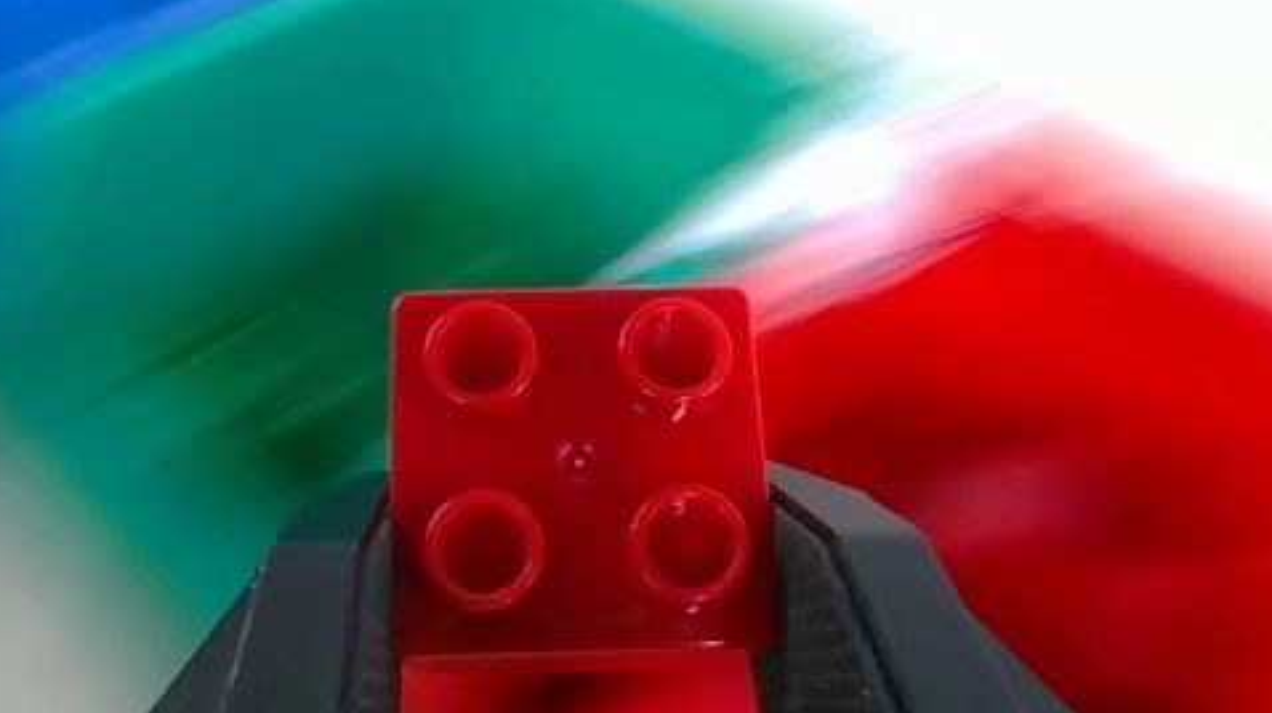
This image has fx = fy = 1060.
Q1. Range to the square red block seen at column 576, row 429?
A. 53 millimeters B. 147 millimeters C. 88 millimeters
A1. C

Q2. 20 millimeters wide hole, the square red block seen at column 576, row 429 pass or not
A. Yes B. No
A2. B

